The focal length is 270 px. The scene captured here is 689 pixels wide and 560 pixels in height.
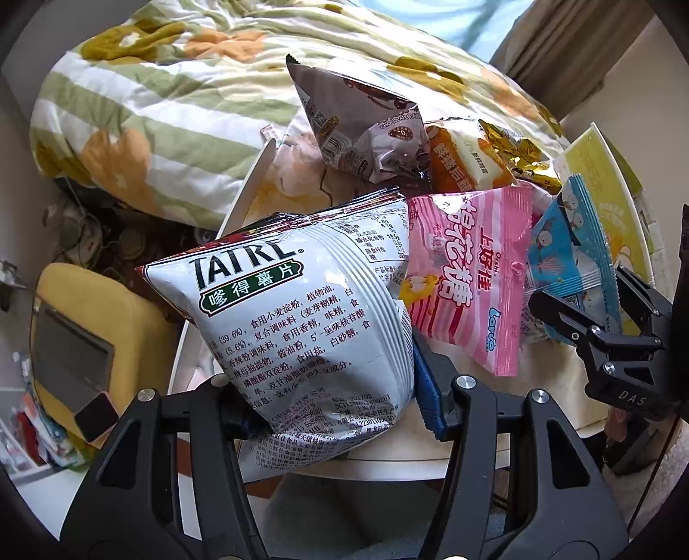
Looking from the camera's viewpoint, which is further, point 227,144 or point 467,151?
point 227,144

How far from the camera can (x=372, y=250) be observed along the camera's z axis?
0.313 ft

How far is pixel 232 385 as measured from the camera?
0.265 feet

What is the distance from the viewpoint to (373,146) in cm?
15.1

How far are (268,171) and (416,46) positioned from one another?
0.921m

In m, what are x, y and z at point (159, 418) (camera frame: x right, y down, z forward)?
(-0.057, 0.047, 0.056)

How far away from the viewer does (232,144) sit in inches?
18.05

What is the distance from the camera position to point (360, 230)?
10.0 cm

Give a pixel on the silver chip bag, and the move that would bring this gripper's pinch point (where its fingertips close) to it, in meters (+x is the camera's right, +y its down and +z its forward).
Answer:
[310, 327], offset (-0.010, -0.017, -0.056)

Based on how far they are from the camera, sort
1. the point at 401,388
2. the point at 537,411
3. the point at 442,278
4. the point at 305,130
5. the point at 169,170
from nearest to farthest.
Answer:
the point at 537,411 < the point at 401,388 < the point at 442,278 < the point at 305,130 < the point at 169,170

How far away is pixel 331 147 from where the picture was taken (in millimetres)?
187

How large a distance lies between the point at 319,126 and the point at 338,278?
5.82 inches

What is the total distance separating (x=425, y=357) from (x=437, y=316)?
0.046 meters

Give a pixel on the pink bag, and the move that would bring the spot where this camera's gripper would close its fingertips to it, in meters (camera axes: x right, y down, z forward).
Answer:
(465,275), offset (0.066, -0.029, 0.004)

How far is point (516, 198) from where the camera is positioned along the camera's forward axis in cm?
13.7

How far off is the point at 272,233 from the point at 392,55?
2.884ft

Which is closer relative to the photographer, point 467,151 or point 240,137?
point 467,151

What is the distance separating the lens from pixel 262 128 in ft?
1.560

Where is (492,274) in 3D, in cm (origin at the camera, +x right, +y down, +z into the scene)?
(8.3, 0.5, 13.3)
